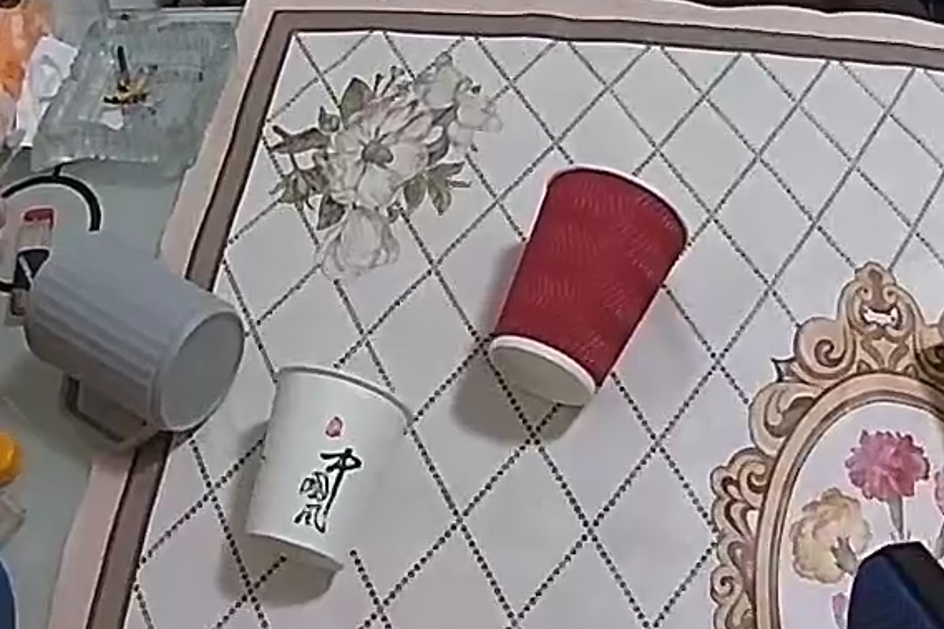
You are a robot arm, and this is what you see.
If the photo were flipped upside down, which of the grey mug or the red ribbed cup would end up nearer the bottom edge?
the red ribbed cup
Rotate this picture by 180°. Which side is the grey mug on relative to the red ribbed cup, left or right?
right
